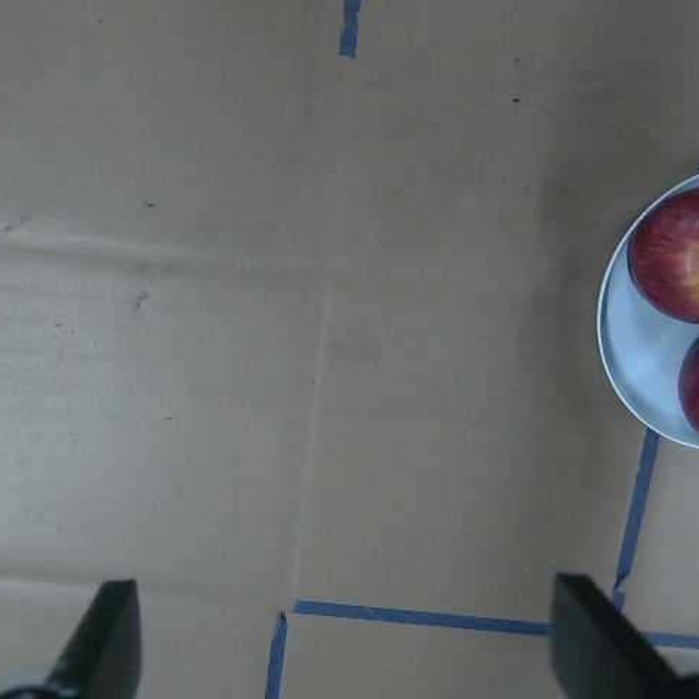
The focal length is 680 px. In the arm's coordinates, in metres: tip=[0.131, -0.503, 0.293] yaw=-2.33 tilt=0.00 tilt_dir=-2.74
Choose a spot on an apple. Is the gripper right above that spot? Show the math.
Apple: pixel (690, 248)
Going straight down, the gripper lands at: (308, 386)
Offset right in the picture ~ 0.211 m
Offset up in the picture ~ 0.084 m
Picture right, in the arm's axes = (cos(yaw), sin(yaw)) = (cos(-2.33), sin(-2.33)) = (-0.688, -0.725)
Picture up, in the arm's axes = (-sin(yaw), cos(yaw)) = (0.725, -0.688)
Move = offset right * picture right + offset up * picture up = 0.211 * (-0.688, -0.725) + 0.084 * (0.725, -0.688) = (-0.084, -0.211) m
New position = tip + move = (0.131, -0.503) + (-0.084, -0.211) = (0.047, -0.714) m
Length of the move = sqrt((-0.084)**2 + (-0.211)**2) = 0.227 m
Lined up (within 0.02 m)? 0.227 >= 0.02, so no
